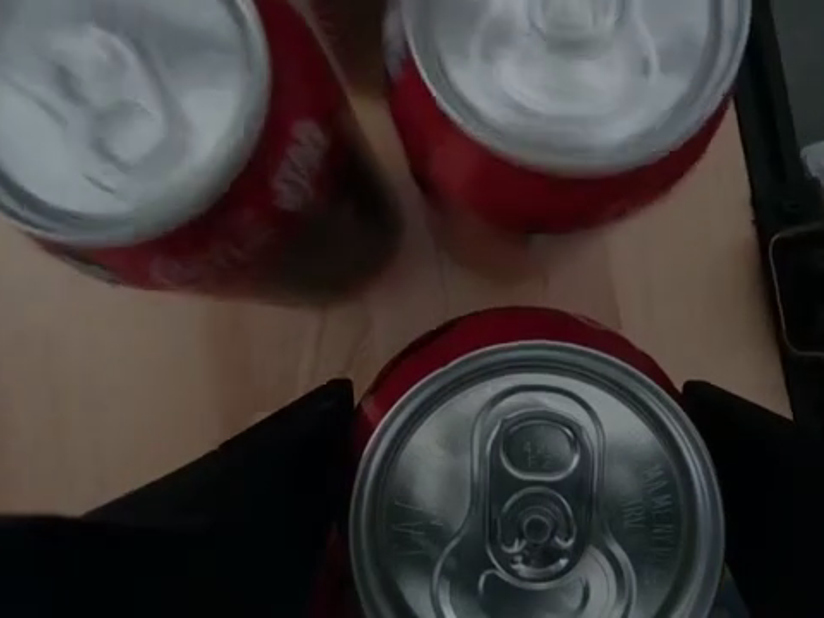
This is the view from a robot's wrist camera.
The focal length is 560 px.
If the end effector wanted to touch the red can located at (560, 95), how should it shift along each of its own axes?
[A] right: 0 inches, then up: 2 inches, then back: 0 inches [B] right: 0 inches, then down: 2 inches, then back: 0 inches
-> [A] right: 0 inches, then up: 2 inches, then back: 0 inches
